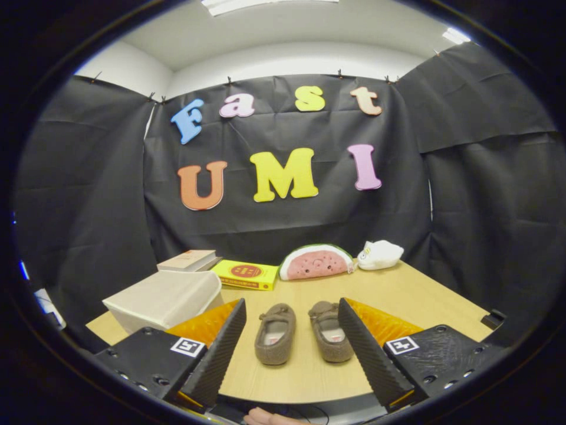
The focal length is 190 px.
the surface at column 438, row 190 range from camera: 877 mm
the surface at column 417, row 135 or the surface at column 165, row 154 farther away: the surface at column 165, row 154
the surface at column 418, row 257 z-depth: 973 mm
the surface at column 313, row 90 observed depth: 1076 mm
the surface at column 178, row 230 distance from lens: 1071 mm
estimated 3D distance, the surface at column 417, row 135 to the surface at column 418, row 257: 969 mm
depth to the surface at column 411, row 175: 977 mm
